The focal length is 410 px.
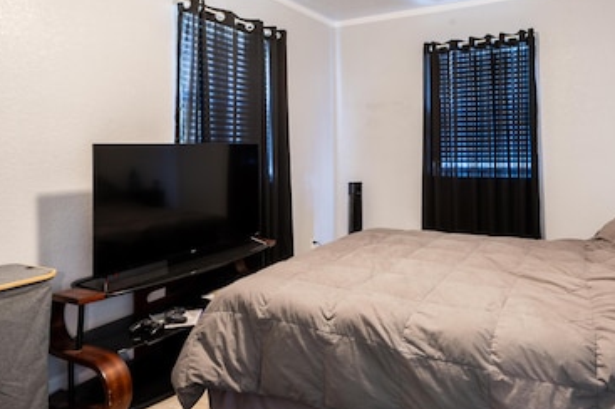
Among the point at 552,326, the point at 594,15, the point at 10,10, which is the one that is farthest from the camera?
the point at 594,15

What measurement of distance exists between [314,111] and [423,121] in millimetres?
1151

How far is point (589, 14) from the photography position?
9.44 ft

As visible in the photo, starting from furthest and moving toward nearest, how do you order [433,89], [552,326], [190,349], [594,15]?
[433,89] > [594,15] > [190,349] > [552,326]

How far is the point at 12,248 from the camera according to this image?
7.95 ft

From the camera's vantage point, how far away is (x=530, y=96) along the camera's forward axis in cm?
320

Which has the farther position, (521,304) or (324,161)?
(324,161)

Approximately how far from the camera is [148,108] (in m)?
2.89

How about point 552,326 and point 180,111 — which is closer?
point 552,326

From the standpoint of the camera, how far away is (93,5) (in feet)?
8.38

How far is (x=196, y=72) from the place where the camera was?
9.98 feet

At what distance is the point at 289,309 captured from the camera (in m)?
1.64

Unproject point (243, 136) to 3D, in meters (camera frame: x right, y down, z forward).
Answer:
(-0.48, -0.58, 3.44)

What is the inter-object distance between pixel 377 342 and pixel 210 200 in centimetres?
179

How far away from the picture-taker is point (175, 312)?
278cm

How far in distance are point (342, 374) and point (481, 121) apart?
9.29 ft

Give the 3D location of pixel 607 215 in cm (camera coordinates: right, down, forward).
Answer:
(251, 10, 302)

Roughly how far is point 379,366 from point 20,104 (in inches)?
85.7

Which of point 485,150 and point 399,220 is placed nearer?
point 485,150

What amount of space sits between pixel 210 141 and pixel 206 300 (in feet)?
3.63

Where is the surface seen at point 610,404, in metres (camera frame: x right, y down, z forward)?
(0.81, 0.53, 1.03)

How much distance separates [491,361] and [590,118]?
283cm

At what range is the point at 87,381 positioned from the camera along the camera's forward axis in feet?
8.92
